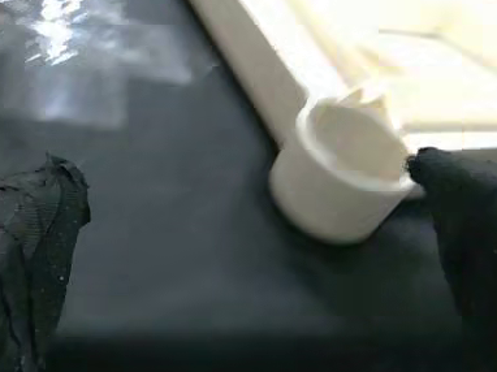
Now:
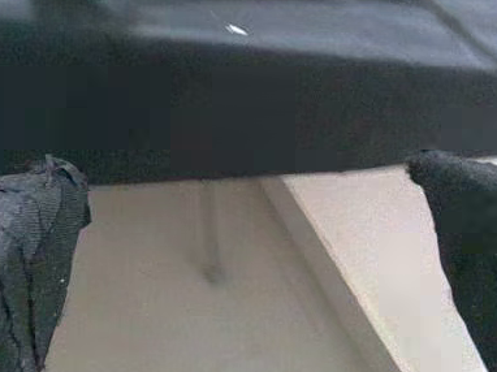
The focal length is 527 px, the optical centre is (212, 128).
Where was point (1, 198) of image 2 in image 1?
on the gripper
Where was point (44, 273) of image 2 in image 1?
on the gripper
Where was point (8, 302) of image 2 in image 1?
on the gripper
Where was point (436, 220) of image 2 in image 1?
on the gripper
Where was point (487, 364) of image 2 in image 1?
on the gripper
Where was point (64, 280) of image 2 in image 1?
on the gripper
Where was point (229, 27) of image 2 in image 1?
out of view
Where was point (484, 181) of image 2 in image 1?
on the gripper
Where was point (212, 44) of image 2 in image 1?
out of view
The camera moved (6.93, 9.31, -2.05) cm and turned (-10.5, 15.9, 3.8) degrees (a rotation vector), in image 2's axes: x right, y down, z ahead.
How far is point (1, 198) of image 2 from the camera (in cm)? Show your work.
Same point in image 1: it moves with the camera, so can't triangulate
Estimated depth ≈ 7.8 cm
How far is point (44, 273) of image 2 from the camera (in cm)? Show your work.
Same point in image 1: it moves with the camera, so can't triangulate
Estimated depth ≈ 7.7 cm
